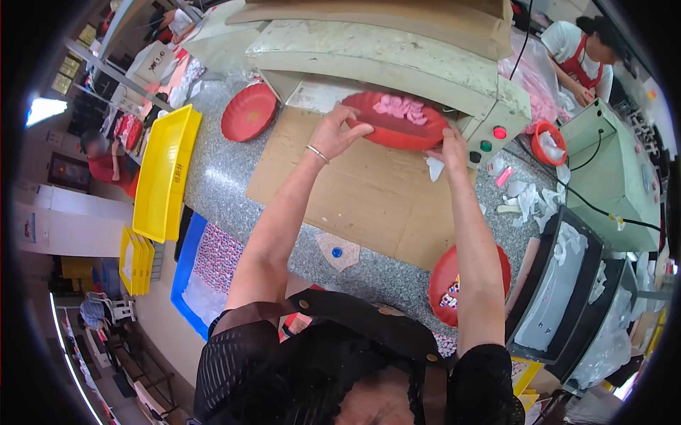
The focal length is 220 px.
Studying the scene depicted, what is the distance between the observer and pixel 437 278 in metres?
0.511

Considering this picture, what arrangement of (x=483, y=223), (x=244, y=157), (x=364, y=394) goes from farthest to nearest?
(x=244, y=157) → (x=483, y=223) → (x=364, y=394)

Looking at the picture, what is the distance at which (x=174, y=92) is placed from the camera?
0.706 metres

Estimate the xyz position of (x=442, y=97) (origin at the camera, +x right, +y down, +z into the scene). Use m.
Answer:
(0.175, -0.215, 0.351)

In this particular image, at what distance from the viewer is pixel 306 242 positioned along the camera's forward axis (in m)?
0.617

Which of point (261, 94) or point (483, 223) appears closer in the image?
point (483, 223)

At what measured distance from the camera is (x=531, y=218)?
0.503 m

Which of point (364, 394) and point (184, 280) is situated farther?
point (184, 280)

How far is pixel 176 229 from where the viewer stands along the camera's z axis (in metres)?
0.713

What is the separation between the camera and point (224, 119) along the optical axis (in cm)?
67.8

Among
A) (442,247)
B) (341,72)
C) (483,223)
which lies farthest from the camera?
(442,247)

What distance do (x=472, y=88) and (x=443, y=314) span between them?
1.700 ft

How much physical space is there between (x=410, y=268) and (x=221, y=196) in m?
0.673

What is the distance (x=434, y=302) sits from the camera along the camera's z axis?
497 millimetres

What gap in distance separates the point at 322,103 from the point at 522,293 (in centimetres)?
86.3

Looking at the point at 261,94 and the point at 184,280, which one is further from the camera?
the point at 184,280

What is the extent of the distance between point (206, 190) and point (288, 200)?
58.9 centimetres

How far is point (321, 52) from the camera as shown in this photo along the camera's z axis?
353mm

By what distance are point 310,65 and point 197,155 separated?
662 mm

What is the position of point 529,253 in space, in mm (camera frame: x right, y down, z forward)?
(547, 130, 488)

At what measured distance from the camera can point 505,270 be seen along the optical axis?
0.451 m

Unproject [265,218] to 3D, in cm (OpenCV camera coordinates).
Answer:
(-13.5, 1.2, 33.1)

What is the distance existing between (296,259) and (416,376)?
0.495 meters
